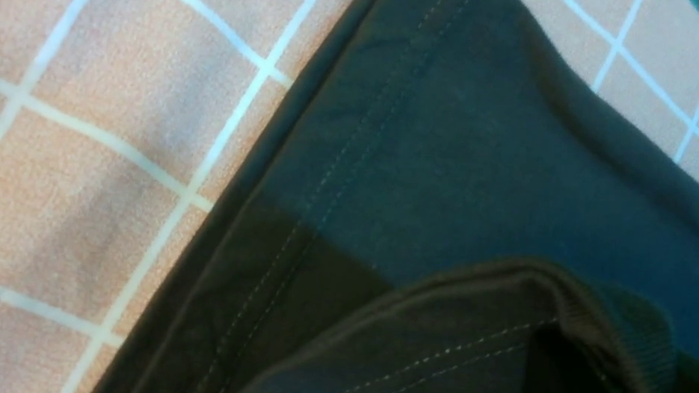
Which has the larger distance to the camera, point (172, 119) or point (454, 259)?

point (454, 259)

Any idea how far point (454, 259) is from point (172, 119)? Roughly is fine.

about 9 centimeters

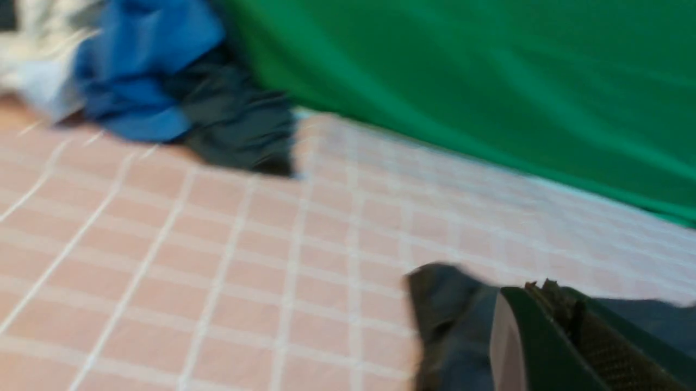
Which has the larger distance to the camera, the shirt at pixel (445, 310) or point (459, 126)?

point (459, 126)

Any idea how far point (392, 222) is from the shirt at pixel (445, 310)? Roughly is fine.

about 12 centimeters

